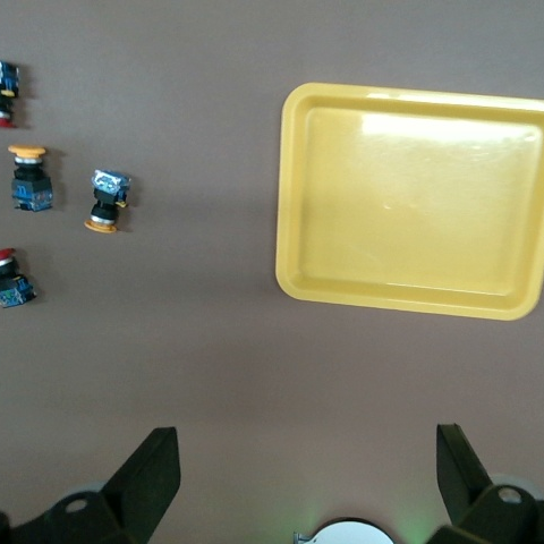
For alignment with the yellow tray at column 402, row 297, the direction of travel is right.
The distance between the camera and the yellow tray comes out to 567mm.
